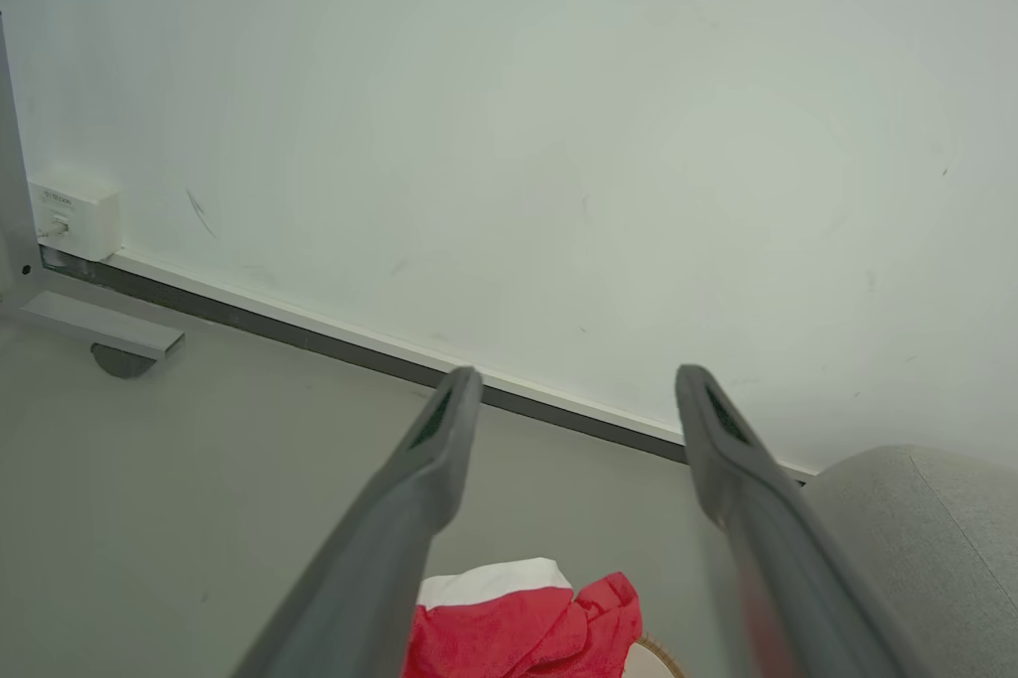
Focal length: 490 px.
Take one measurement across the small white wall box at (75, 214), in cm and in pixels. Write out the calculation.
Real span ~ 10.9 cm
Edges: (73, 173), (77, 256)
Span in the image = sqrt((77 - 73)**2 + (256 - 173)**2) = 83 px
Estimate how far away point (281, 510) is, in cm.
56.4
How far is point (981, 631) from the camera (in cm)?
41.6
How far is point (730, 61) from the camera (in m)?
0.547
